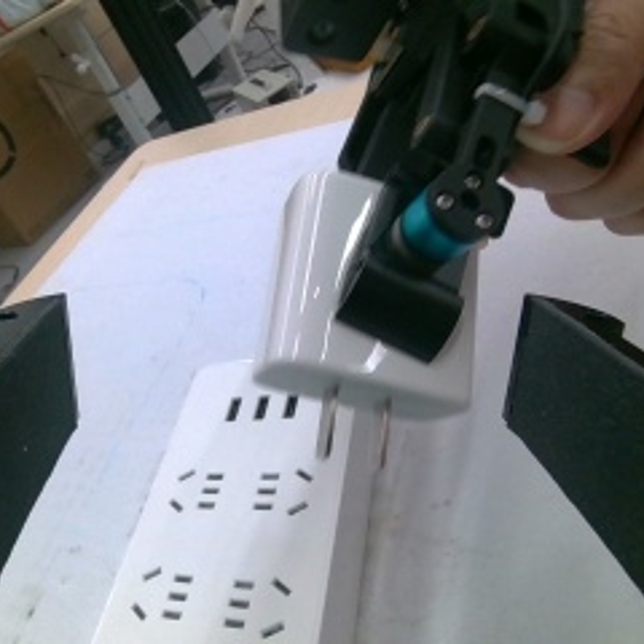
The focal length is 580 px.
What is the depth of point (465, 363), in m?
0.129
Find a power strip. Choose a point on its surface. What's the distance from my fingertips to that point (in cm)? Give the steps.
Where the fingertips would meet: pixel (288, 360), depth ≈ 11.4 cm
Power strip: pixel (240, 570), depth ≈ 20.5 cm
Ahead = object depth - fingertip depth = 20.5 - 11.4 = 9.1 cm
Right of the fingertips ≈ -0.9 cm
Down from the fingertips ≈ 8.0 cm
Distance = √(ahead² + right² + down²) = √(9.1² + (-0.9)² + 8.0²) = 12.1 cm
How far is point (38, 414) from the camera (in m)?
0.090
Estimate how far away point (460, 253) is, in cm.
11.7
